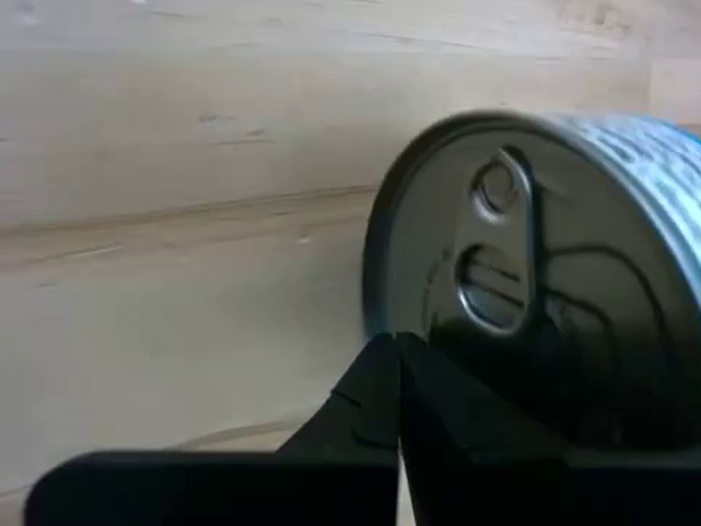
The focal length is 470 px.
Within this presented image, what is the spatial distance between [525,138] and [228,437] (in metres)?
0.095

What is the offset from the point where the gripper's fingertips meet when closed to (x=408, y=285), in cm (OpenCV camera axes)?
(0.3, -1.5, 0.3)

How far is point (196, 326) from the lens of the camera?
0.106m

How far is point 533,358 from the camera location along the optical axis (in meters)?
0.090

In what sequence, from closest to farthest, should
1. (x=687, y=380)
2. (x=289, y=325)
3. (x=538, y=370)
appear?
(x=687, y=380)
(x=538, y=370)
(x=289, y=325)

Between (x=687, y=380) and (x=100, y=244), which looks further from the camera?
(x=100, y=244)

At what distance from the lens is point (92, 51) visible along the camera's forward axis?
87mm

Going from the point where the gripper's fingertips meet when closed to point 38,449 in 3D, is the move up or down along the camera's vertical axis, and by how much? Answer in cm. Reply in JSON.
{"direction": "down", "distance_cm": 1.9}

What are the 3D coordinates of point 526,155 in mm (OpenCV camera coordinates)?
(33, -20, 88)

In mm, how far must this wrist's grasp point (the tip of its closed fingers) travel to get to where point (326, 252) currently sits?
29

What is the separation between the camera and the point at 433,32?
0.368ft

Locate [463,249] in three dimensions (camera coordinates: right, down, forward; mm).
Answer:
(24, -3, 100)

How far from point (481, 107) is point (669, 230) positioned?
64mm

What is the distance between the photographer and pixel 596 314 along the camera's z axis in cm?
8.0

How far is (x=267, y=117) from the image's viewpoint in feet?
0.334

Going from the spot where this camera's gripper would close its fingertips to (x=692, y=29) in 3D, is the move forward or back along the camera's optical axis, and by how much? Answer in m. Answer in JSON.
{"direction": "forward", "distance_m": 0.037}

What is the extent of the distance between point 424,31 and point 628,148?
56 millimetres

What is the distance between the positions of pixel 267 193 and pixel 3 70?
5.1cm

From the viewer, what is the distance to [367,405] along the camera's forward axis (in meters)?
0.070

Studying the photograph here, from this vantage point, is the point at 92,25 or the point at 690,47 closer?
the point at 92,25

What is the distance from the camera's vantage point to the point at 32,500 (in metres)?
0.036

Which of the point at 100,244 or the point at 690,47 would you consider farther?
the point at 690,47

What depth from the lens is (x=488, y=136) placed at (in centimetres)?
9.4

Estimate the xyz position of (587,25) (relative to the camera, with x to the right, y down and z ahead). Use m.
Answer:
(0.066, -0.066, 0.130)

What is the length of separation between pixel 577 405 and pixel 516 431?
0.093 feet

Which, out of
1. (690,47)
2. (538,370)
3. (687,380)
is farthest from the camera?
(690,47)
